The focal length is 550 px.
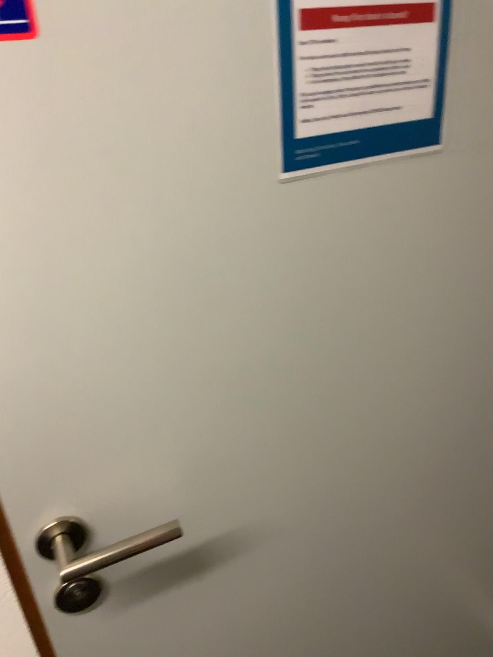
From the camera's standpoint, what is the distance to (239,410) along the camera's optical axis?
2.06 feet

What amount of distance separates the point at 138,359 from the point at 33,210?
17 centimetres

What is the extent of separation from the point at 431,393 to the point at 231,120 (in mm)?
483

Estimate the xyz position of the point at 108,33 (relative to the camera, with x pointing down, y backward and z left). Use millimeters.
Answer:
(-226, -428, 108)

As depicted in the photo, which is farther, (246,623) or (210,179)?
(246,623)

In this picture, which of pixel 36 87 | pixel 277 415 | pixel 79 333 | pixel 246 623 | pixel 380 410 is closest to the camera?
pixel 36 87

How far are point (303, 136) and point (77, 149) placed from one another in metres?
0.22

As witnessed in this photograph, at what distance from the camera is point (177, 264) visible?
52 centimetres

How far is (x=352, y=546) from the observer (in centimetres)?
83

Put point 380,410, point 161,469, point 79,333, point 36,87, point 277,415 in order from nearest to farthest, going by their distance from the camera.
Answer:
point 36,87, point 79,333, point 161,469, point 277,415, point 380,410

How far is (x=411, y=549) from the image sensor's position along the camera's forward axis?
35.7 inches

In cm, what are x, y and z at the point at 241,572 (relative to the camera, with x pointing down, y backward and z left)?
(34, -74, 1)

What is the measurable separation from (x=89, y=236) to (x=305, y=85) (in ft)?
0.82

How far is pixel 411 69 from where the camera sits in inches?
22.1

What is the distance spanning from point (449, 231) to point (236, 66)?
34cm

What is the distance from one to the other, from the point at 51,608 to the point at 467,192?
67 cm

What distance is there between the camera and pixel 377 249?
0.63 metres

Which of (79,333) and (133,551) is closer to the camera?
(79,333)

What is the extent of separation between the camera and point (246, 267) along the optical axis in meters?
0.56

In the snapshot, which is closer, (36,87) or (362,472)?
(36,87)

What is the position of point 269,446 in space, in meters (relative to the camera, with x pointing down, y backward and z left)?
(0.15, -0.67, -0.03)

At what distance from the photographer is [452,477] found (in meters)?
0.88

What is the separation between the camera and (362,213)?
604mm
